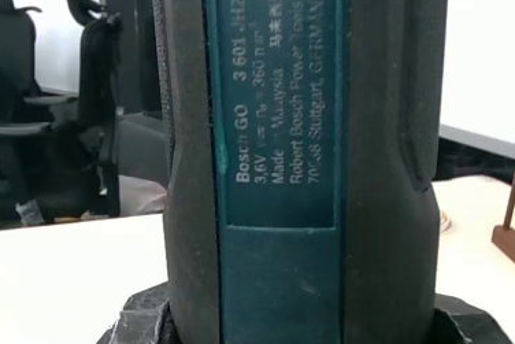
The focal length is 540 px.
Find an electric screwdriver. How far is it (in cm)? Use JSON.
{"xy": [302, 22], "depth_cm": 5.7}
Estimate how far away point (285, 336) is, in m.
0.065
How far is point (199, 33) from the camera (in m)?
0.060
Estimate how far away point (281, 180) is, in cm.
6.1
